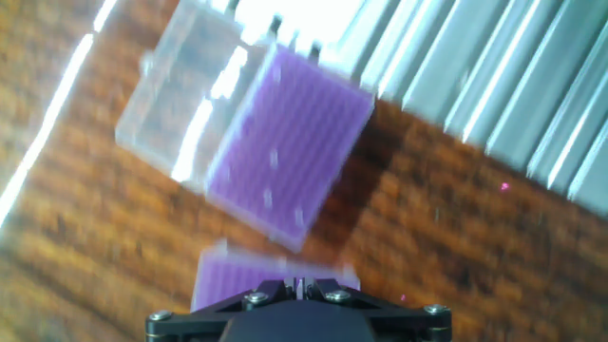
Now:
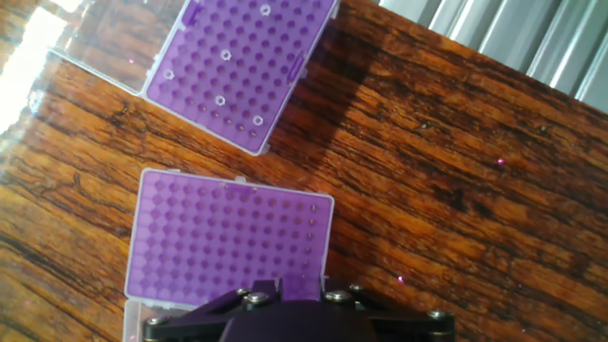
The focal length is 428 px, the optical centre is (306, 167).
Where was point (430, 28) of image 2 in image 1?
[444, 131]
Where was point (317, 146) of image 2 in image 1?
[344, 230]
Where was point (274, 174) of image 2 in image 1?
[307, 253]
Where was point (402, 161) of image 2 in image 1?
[416, 244]
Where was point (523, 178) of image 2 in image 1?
[521, 262]
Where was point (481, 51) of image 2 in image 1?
[488, 151]
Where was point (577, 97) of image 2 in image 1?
[569, 197]
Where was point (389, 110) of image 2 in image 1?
[407, 200]
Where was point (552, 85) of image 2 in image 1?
[549, 182]
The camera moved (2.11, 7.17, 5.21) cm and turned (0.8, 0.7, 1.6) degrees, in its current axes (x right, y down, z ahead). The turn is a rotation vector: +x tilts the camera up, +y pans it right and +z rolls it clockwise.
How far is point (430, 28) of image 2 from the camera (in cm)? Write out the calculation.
Match in image 1: (444, 131)
Lens distortion: small
Without the rotation = (444, 131) rotated by (-0.8, -0.7, -1.6) degrees = (437, 133)
Disparity in y = 133 - 28 = 105 px
Pixels from centre = 133 - 167 = -34 px
Depth = (focal length * move down - pixels from centre * move ahead) / disparity = (428 * 7.17 - (-34) * 5.21) / 105 = (3068.76 - (-177.14)) / 105 = 3245.9 / 105 = 30.9 cm
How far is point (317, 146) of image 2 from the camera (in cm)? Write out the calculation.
Match in image 1: (344, 230)
Lens distortion: small
Without the rotation = (344, 230) rotated by (-0.8, -0.7, -1.6) degrees = (341, 235)
Disparity in y = 235 - 146 = 89 px
Pixels from centre = 235 - 167 = 68 px
Depth = (focal length * move down - pixels from centre * move ahead) / disparity = (428 * 7.17 - 68 * 5.21) / 89 = (3068.76 - 354.28) / 89 = 2714.48 / 89 = 30.5 cm
